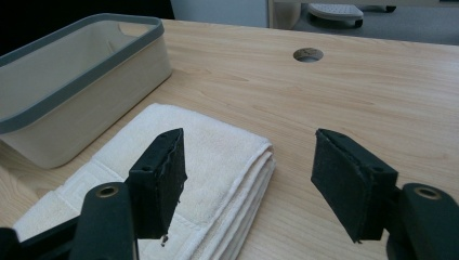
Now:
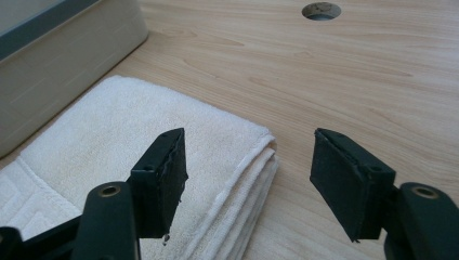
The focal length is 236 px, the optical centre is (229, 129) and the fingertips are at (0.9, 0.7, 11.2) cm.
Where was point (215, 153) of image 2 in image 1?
[231, 154]
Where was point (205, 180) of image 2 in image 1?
[219, 176]
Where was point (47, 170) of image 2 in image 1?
[118, 165]
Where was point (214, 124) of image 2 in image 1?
[231, 135]
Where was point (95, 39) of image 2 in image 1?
[136, 76]
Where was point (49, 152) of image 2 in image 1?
[118, 153]
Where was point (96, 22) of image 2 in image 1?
[138, 64]
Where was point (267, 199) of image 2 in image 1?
[265, 195]
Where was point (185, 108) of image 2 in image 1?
[210, 125]
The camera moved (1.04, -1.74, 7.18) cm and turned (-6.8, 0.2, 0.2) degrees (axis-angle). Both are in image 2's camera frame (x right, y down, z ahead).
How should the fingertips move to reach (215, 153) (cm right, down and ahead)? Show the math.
In image 1: (231, 154)
Lens distortion: small
With the camera's turn undone = (231, 154) rotated by (6.8, -0.2, -0.2) degrees = (230, 126)
Parallax in y = 126 - 153 = -27 px
Pixels from centre = 126 - 129 = -3 px
Depth = (focal length * move down - pixels from centre * move ahead) / parallax = (236 * (-1.74) - (-3) * 7.18) / (-27) = (-410.64 - (-21.54)) / (-27) = -389.1 / (-27) = 14.4 cm
Right of the camera = (x - centre x) * depth / focal length = (215 - 229) * 14.4 / 236 = -0.9 cm
Down from the camera = (y - centre y) * depth / focal length = (153 - 129) * 14.4 / 236 = 1.5 cm
From the fingertips = (right, down, depth) - fingertips = (-0.9, 1.5, 14.4) - (0.9, 0.7, 11.2) = (-1.8, 0.8, 3.2) cm
Would closing now pinch that exact spot? no
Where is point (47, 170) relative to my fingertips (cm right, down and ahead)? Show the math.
In image 1: (118, 165)
Lens distortion: small
With the camera's turn undone = (118, 165) rotated by (6.8, -0.2, -0.2) degrees = (118, 137)
Parallax in x = 118 - 47 = 71 px
Pixels from centre = 118 - 229 = -111 px
Depth = (focal length * move right - pixels from centre * move ahead) / parallax = (236 * 1.04 - (-111) * 7.18) / 71 = (245.44 - (-796.98)) / 71 = 1042.42 / 71 = 14.7 cm
Right of the camera ~ -11.5 cm
Down from the camera ~ 2.6 cm
From the fingertips = (right, down, depth) - fingertips = (-11.5, 2.6, 14.7) - (0.9, 0.7, 11.2) = (-12.4, 1.9, 3.5) cm
Would closing now pinch that exact spot? no
